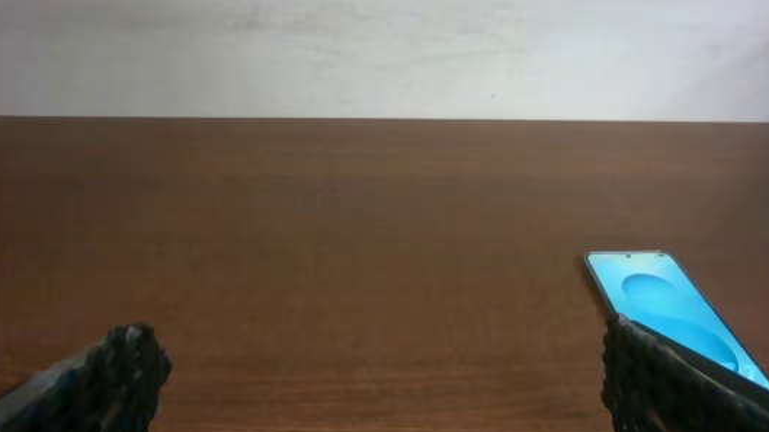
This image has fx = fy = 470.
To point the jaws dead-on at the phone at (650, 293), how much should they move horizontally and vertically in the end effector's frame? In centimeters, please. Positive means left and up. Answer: [-19, -15]
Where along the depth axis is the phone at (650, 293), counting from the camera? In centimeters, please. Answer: 34
